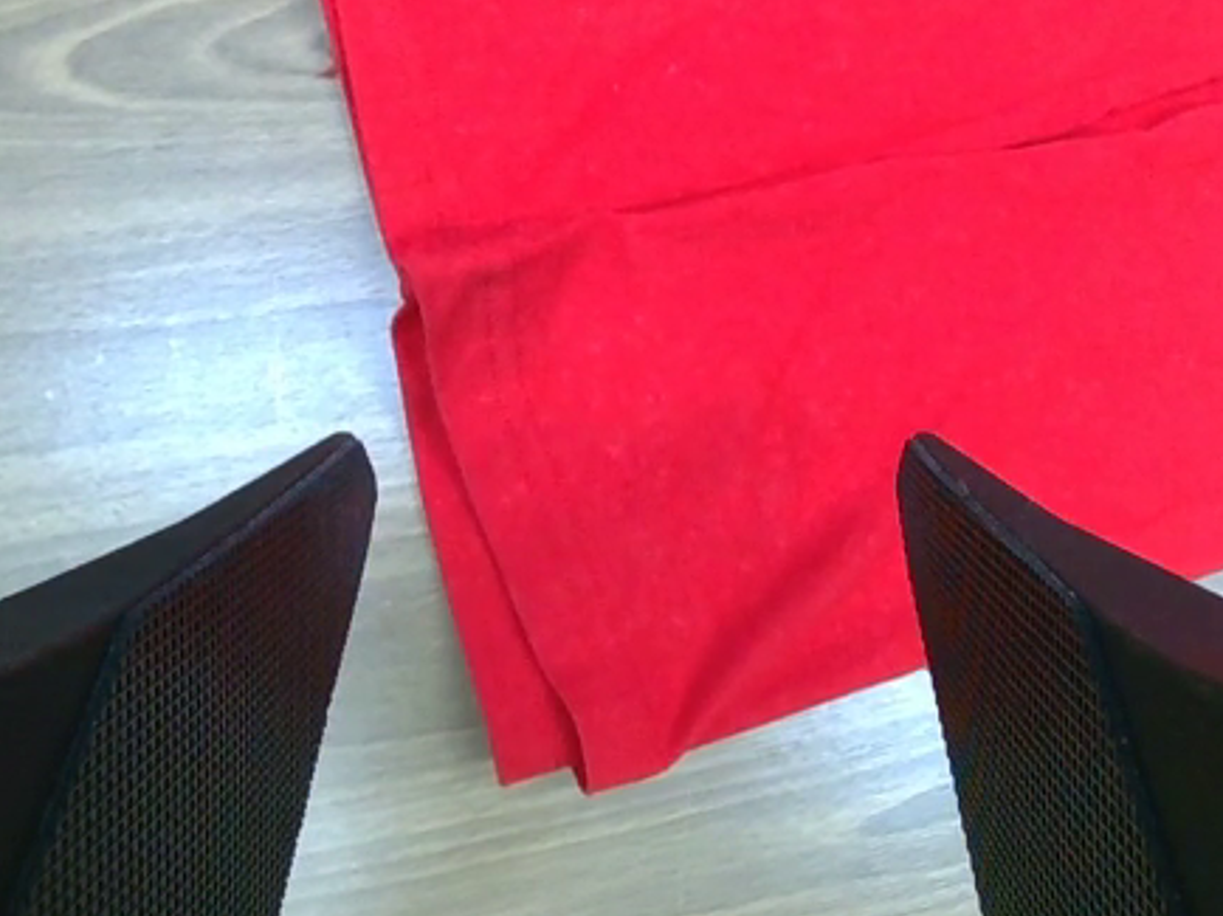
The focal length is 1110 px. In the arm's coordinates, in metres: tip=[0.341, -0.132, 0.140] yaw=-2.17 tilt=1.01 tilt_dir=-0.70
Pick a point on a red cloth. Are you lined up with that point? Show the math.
Red cloth: pixel (1072, 111)
Spot straight below the gripper: (565, 464)
Gap right in the picture: about 0.134 m
Gap up in the picture: about 0.094 m
Picture right, in the arm's axes = (cos(yaw), sin(yaw)) = (cos(-2.17), sin(-2.17)) = (-0.564, -0.826)
Picture up, in the arm's axes = (-sin(yaw), cos(yaw)) = (0.826, -0.564)
Move = gap right * picture right + gap up * picture up = 0.134 * (-0.564, -0.826) + 0.094 * (0.826, -0.564) = (0.002, -0.164) m
Goal = tip + move = (0.341, -0.132) + (0.002, -0.164) = (0.343, -0.296) m
Distance to move = sqrt(0.002^2 + (-0.164)^2) = 0.164 m
Lined up (within 0.02 m)? 0.164 >= 0.02, so no
